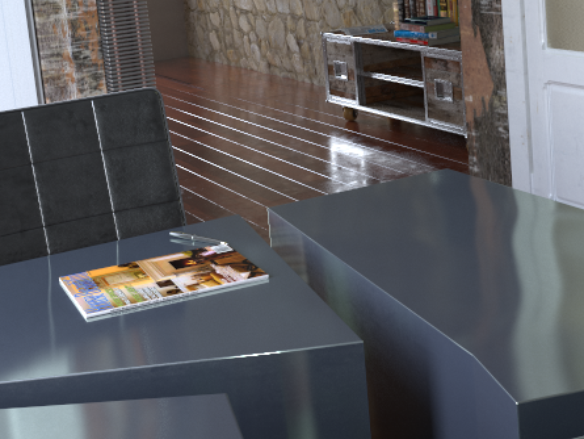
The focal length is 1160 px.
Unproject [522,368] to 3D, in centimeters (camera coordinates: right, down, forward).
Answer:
(29, 19, 150)

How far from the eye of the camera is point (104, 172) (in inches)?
90.8

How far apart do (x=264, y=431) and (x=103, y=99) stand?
91 cm

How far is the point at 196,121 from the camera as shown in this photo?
693cm

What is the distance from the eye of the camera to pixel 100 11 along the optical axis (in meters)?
2.81

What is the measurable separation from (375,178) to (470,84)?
1.24m

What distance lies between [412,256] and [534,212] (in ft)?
1.04

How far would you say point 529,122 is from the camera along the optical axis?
3.74m

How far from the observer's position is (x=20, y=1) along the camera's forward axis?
2722 mm

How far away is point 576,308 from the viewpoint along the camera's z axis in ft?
5.50

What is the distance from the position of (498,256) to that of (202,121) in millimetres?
5096

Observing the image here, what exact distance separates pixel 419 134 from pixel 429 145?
0.27 metres

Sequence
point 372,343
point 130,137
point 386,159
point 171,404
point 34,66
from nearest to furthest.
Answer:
point 171,404, point 372,343, point 130,137, point 34,66, point 386,159

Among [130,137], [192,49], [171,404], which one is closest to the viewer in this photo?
[171,404]

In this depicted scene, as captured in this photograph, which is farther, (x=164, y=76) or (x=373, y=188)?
(x=164, y=76)

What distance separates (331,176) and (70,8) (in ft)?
8.67

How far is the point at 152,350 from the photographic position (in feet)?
5.50

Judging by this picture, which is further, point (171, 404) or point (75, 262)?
point (75, 262)

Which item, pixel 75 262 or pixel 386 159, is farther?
pixel 386 159

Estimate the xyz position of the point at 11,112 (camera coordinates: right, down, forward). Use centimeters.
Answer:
(-54, -21, 224)

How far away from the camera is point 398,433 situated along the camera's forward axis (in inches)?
73.7

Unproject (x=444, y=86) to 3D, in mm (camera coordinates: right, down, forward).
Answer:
(718, -628, 5444)

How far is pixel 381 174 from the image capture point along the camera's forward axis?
527 centimetres
